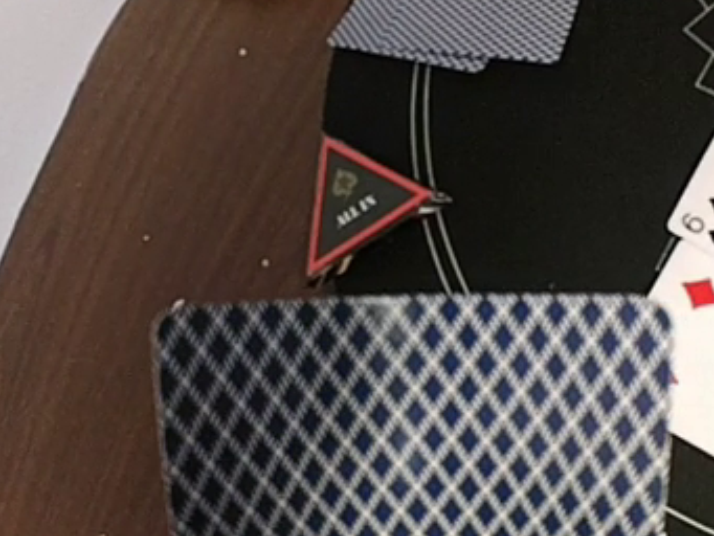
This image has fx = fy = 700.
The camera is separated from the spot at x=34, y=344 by 39.2 cm.
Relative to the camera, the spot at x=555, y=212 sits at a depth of 25.4 cm.
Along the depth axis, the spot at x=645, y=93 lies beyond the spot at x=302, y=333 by 17.5 cm.
